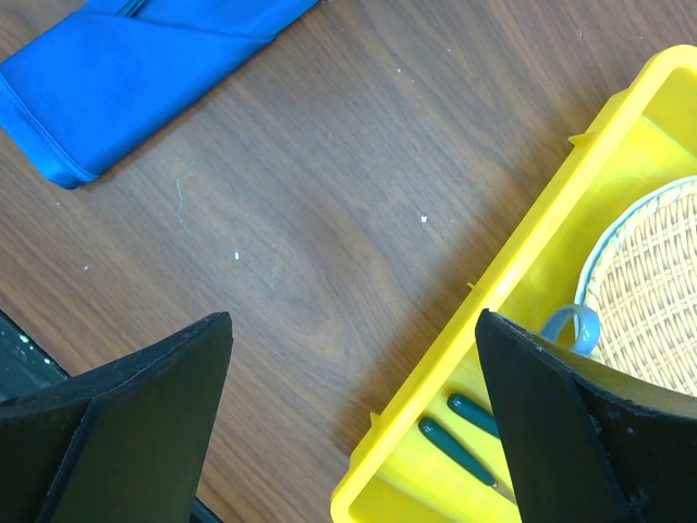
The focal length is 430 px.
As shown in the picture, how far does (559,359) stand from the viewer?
0.098 metres

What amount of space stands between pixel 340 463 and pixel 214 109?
0.289m

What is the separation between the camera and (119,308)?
1.049 ft

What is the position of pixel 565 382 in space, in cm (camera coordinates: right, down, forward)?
(4.2, 2.3, 8.7)

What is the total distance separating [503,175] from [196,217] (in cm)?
22.6

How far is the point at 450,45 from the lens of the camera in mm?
296

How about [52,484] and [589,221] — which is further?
[589,221]

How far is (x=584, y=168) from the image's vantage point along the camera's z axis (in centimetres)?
25.1

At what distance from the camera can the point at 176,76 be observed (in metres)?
0.276

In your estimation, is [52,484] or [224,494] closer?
[52,484]

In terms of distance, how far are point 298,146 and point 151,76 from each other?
103mm

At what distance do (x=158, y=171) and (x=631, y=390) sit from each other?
1.015 ft

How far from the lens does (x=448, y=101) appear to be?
30.3 cm

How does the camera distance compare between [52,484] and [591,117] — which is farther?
[591,117]

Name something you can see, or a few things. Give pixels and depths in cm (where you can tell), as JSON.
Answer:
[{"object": "light blue ring", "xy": [574, 328]}, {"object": "woven basket", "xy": [653, 295], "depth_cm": 29.9}, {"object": "yellow tray", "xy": [555, 229]}]

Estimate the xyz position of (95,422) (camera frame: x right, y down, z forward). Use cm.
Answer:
(-4.4, 2.6, 7.2)

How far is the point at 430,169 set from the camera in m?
0.310

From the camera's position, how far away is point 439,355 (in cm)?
27.7
